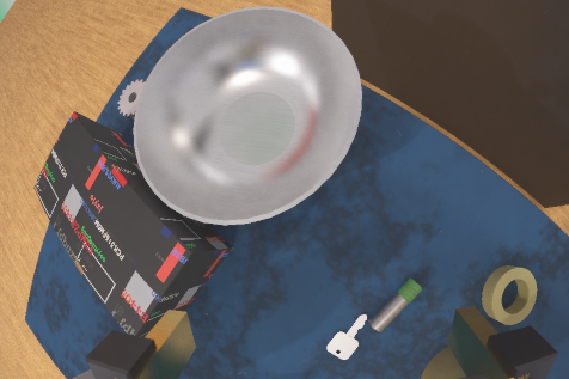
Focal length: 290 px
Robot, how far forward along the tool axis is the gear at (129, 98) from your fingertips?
172 mm

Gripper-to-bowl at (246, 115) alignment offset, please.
66 mm to the left, 101 mm up

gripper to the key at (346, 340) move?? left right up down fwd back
22 mm to the right, 85 mm down, 105 mm forward

